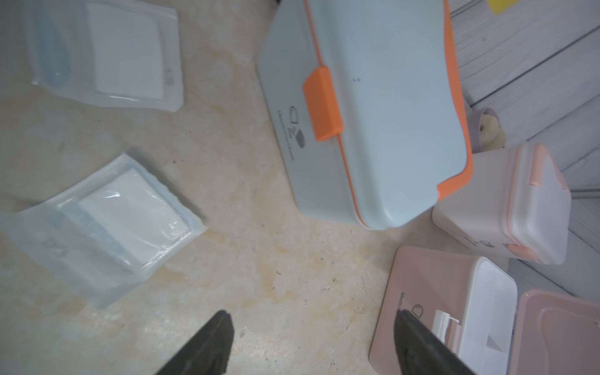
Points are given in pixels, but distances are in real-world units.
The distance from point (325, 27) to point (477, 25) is 0.41 meters.
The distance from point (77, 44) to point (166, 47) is 0.07 meters.
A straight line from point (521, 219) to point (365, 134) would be 0.33 meters long.
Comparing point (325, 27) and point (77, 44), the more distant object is point (77, 44).
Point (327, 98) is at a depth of 0.16 meters.
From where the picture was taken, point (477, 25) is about 0.38 meters away.
